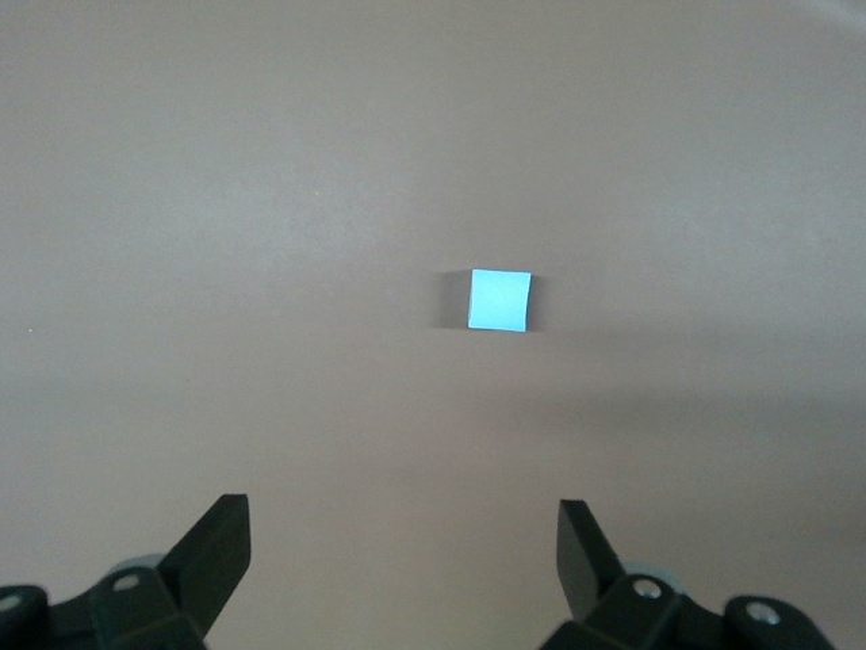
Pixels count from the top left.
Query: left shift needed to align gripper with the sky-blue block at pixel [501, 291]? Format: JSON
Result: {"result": false}
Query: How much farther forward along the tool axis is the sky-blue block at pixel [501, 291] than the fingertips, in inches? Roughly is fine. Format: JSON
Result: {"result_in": 15}
